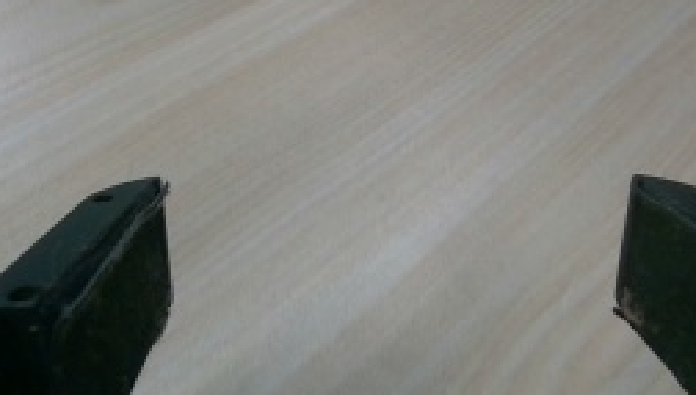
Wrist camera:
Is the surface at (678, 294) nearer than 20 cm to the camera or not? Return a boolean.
True
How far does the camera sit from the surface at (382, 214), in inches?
6.2
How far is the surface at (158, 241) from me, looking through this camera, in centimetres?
9.3
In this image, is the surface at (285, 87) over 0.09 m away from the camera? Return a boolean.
True
